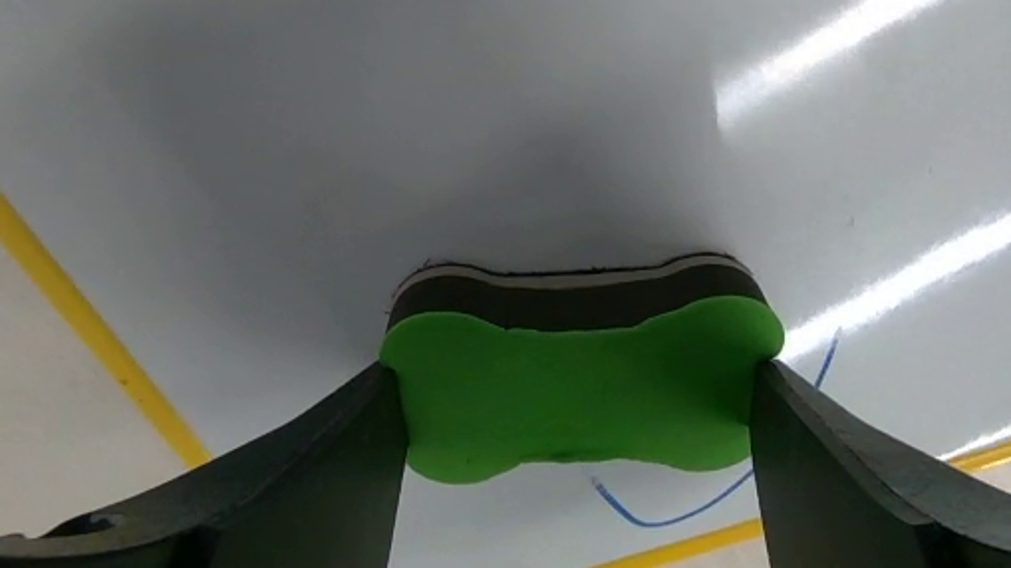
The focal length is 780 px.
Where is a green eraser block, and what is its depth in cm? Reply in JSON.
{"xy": [604, 364], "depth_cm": 13.9}
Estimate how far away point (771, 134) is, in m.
0.137
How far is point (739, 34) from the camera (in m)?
0.127
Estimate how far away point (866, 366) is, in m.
0.166
